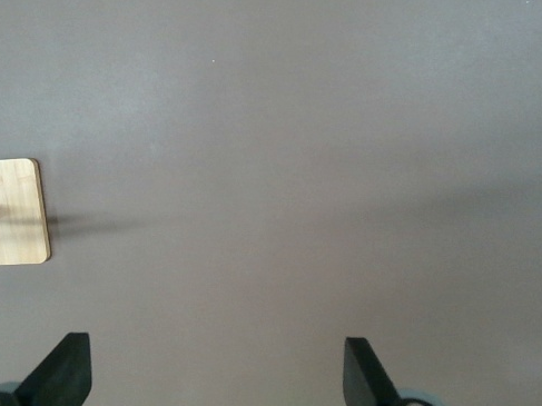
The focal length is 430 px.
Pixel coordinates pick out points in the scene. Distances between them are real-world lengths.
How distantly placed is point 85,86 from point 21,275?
309 mm

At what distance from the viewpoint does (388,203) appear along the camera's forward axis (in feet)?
2.116

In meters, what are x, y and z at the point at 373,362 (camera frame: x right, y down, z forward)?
(0.030, 0.047, 0.130)

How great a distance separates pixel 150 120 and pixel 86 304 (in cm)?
30.4

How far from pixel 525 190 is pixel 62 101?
68.5 cm

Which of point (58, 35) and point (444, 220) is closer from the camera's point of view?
point (58, 35)

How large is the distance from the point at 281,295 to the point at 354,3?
0.432 metres

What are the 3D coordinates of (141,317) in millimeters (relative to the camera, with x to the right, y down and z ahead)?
(-202, 180, 665)

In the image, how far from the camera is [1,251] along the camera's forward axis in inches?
24.78

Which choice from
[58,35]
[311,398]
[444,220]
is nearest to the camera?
[58,35]

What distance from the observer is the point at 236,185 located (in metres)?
0.632

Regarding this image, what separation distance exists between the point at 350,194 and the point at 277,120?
0.494ft

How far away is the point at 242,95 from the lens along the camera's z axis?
23.97 inches

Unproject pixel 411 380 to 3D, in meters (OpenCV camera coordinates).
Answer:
(0.222, 0.283, 0.699)

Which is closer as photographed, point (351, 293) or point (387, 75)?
point (387, 75)

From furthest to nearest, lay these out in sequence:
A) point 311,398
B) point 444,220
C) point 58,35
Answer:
point 311,398, point 444,220, point 58,35

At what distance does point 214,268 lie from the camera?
655mm

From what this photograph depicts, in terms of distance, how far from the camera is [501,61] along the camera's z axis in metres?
0.613

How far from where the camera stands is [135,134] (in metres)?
0.613

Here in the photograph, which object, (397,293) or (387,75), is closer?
(387,75)

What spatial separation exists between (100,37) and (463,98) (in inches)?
20.39

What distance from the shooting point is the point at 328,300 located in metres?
0.670

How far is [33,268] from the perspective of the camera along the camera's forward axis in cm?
64.5
